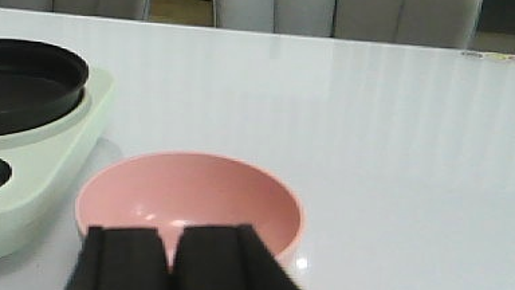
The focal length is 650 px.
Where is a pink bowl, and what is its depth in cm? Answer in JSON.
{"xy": [169, 192], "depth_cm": 43.6}
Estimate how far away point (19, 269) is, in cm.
41.6
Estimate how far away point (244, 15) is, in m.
1.255
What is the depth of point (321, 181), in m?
0.527
